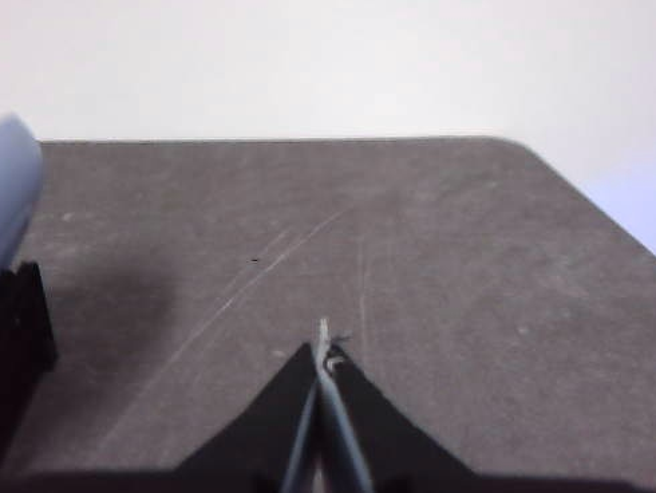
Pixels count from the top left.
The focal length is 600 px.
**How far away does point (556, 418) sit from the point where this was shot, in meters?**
Around 0.379 meters

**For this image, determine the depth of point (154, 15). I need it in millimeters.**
Around 668 millimeters

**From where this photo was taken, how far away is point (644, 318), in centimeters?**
Around 48.0 centimeters

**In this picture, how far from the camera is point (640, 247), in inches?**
Around 23.0 inches

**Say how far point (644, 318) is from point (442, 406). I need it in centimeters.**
Around 20.7 centimeters

